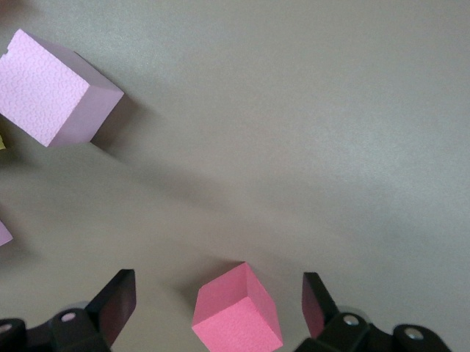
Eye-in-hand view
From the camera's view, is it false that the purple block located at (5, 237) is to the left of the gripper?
No.
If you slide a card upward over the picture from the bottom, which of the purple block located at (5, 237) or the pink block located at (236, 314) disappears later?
The purple block.
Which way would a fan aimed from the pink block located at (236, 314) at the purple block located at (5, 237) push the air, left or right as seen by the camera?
Left.
